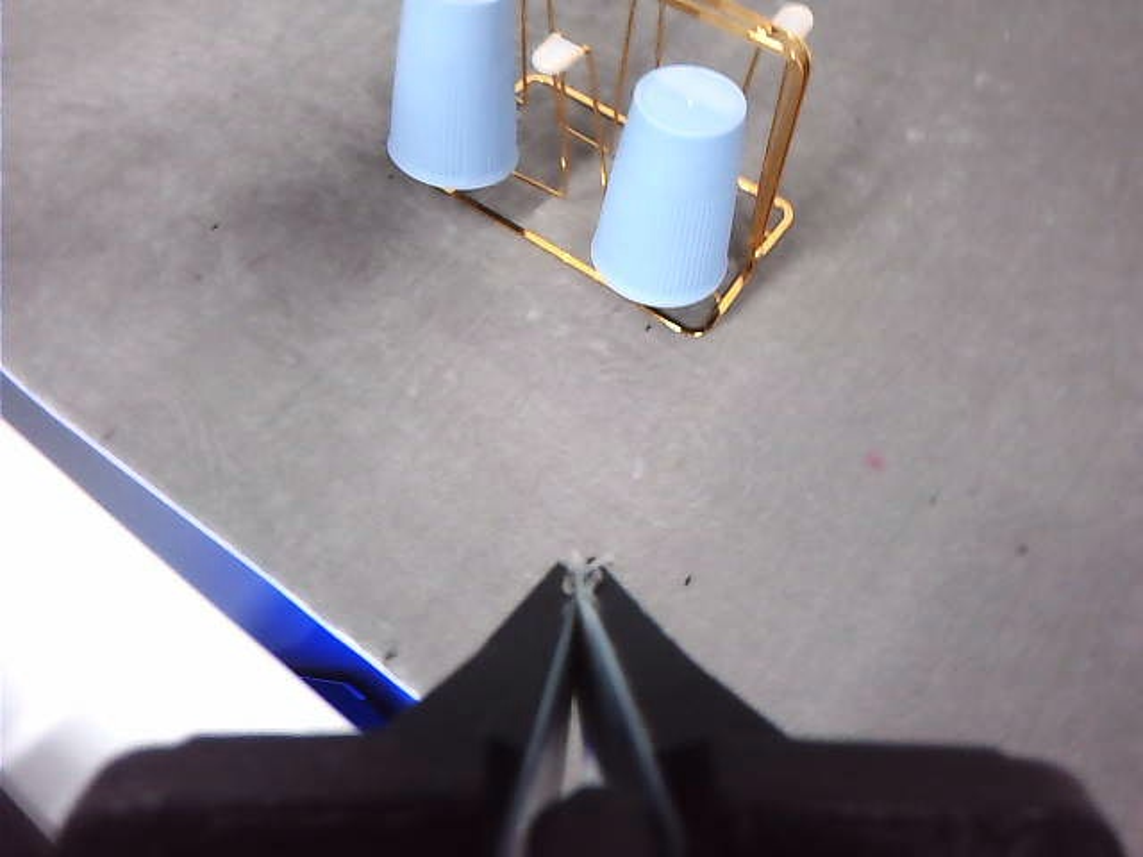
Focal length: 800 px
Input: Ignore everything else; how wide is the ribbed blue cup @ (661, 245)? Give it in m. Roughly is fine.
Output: That'd be about 0.07 m.
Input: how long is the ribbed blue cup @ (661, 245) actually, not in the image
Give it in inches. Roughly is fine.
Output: It's 5 in long.
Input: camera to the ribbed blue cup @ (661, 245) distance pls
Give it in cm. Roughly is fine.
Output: I'd estimate 43 cm.
